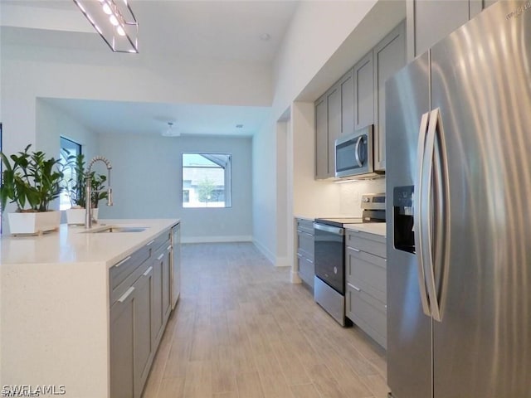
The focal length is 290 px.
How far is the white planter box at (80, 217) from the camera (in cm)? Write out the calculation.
Edge pixels: (66, 216), (98, 216)
Actual span ≈ 27.6 cm
Span in pixels = 98 − 66 = 32 px
Distance from the camera = focal length × actual span / span in pixels = 290 × 27.6 / 32 = 250.1 cm
